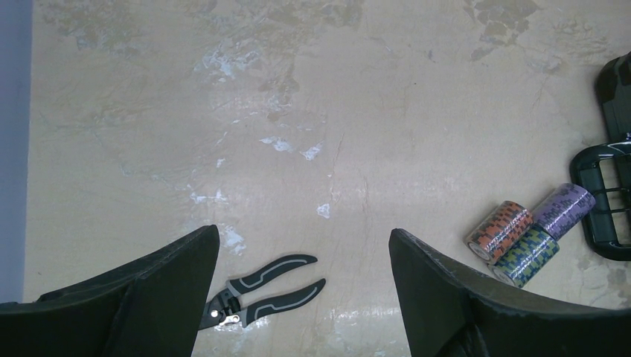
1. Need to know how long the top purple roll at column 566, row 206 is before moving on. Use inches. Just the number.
2.6
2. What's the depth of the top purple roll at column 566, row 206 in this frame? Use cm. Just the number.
36.4
